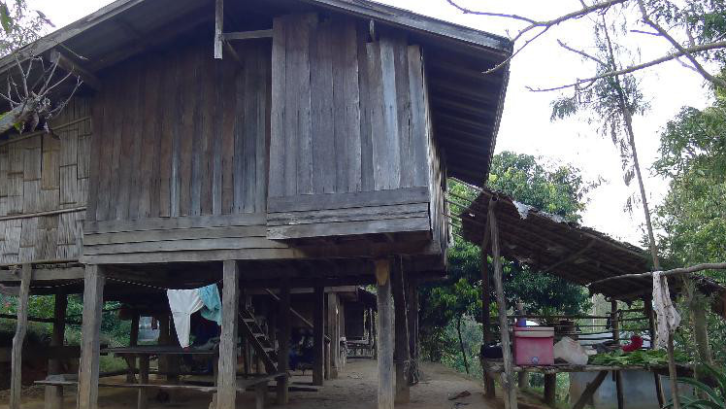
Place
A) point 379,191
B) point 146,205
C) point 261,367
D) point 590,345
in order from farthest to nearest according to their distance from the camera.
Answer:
point 261,367 > point 590,345 > point 146,205 > point 379,191

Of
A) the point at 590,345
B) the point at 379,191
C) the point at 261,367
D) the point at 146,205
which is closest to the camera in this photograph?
the point at 379,191

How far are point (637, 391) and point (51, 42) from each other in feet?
41.9

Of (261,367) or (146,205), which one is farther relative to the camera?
(261,367)

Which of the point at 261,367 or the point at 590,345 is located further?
the point at 261,367

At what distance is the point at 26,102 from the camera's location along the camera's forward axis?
5.42m

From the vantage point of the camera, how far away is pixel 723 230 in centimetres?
1363

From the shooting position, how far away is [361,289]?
20.5m

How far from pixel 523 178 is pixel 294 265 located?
11.1m

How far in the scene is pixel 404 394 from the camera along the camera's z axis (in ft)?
40.6

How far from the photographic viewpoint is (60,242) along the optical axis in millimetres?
10635

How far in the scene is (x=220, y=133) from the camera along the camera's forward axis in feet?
32.8

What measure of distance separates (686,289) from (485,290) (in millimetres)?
4944

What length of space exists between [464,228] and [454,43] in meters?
4.87

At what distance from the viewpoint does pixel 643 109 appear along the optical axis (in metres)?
8.13

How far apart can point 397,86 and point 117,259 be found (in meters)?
5.39

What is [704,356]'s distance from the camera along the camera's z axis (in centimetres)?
892

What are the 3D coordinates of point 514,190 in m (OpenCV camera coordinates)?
(4.96, -0.44, 19.74)

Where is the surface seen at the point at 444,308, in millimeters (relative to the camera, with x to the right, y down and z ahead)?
(2622, 3358, 19516)

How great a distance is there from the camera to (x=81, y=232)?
1053cm

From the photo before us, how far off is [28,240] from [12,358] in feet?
6.85

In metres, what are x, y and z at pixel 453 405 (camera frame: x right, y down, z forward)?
(1.70, 3.77, 11.28)

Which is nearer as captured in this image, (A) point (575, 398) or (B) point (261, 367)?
(A) point (575, 398)
